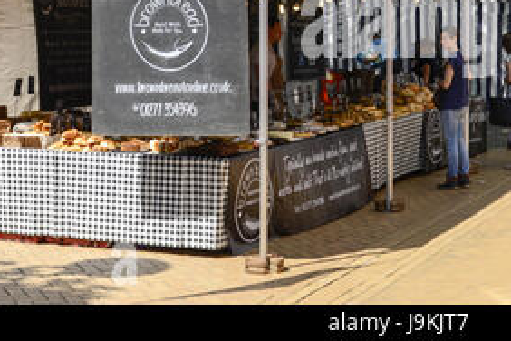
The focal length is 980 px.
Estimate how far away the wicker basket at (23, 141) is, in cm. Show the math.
Opposite edges: (1, 140), (44, 142)
Real size: about 38.1 cm
Size in the image = sqrt((44 - 1)^2 + (142 - 140)^2) = 43 px
Depth = focal length * real size / size in the image = 980 * 38.1 / 43 = 868.3 cm
